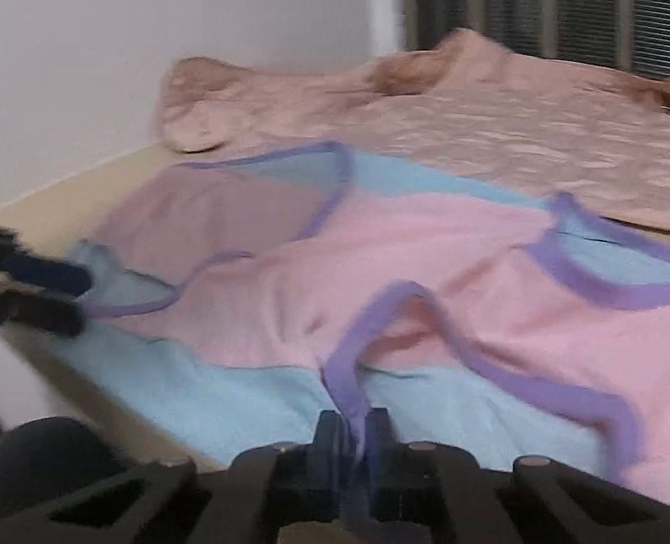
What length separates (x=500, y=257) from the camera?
0.877ft

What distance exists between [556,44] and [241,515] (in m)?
0.913

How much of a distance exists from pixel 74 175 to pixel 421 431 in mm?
580

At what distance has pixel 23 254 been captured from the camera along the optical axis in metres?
0.255

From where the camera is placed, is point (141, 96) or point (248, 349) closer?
point (248, 349)

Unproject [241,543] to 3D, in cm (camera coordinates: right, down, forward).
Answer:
(-1.3, 3.6, 6.1)

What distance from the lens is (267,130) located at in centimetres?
56.2

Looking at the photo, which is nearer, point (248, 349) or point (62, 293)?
point (248, 349)

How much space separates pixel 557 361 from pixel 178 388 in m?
0.160

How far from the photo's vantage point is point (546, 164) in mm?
408

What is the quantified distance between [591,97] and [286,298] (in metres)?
0.654

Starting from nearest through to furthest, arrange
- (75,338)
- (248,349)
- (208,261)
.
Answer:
(248,349) < (75,338) < (208,261)

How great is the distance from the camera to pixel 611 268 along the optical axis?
254 mm

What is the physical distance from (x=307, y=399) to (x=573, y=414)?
9.1 centimetres

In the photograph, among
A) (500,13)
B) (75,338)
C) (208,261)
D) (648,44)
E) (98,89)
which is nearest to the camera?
(75,338)

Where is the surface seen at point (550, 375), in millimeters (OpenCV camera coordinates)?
(85, 41, 189)

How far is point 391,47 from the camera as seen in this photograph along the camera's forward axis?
40.92 inches

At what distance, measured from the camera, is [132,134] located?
25.47 inches

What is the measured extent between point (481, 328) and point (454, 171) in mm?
211

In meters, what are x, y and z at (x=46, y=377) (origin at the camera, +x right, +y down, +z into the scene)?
(-0.160, 0.056, 0.250)

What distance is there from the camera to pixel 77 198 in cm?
49.7

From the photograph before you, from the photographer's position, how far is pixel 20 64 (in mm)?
485

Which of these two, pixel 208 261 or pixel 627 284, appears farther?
pixel 208 261
